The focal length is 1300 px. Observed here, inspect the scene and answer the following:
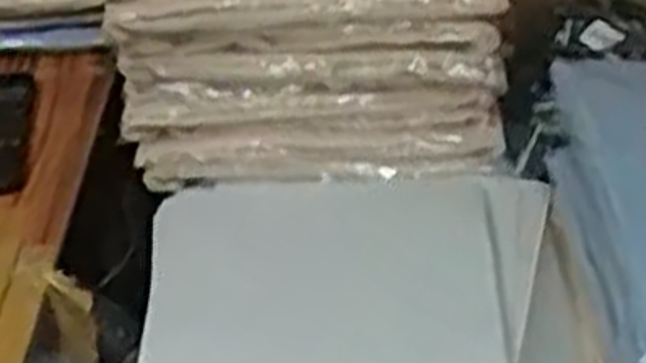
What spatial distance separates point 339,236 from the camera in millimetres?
909

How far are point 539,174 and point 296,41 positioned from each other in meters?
0.190

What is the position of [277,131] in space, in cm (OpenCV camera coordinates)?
(-3.2, -3.5, 89.8)

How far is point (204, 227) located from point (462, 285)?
0.192 m

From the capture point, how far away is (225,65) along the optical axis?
87.5cm

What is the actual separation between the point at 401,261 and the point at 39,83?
1.216 feet

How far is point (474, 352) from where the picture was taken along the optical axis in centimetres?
84.2

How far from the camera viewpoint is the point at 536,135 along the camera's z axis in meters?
0.886

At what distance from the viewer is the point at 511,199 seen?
0.900 m

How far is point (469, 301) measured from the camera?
85.1 centimetres

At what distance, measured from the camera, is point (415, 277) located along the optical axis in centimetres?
87.8

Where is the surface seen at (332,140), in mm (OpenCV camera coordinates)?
(7, -28, 907)

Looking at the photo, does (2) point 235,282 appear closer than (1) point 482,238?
No

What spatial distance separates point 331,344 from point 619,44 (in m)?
0.287

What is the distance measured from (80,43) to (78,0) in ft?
0.111

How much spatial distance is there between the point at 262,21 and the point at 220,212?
0.143 metres

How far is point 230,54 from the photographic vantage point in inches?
34.28

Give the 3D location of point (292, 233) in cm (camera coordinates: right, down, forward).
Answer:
(-2.2, 3.7, 92.0)

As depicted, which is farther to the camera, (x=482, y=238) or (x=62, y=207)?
(x=62, y=207)

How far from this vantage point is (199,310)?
94.1cm
